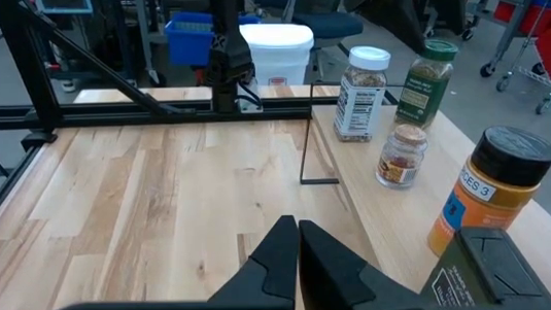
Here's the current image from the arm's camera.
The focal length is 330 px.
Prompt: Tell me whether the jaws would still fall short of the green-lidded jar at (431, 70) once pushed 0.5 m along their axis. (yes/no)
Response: no

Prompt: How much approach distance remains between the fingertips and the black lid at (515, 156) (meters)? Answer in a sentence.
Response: The forward offset of the black lid at (515, 156) from the gripper's fingertips along the gripper's pointing direction is 0.109 m.

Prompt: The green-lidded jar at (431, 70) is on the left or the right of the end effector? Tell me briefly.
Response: The green-lidded jar at (431, 70) lies to the gripper's right.

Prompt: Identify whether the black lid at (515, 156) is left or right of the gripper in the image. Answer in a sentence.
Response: From the hand's current position, the black lid at (515, 156) is to the right.

